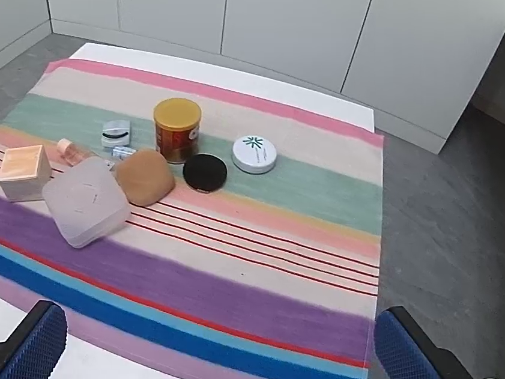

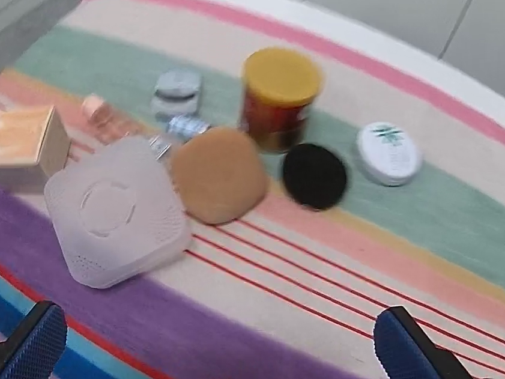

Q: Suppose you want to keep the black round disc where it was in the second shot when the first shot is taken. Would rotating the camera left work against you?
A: no
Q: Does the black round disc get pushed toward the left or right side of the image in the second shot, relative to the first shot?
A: right
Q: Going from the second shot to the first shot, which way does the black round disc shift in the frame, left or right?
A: left
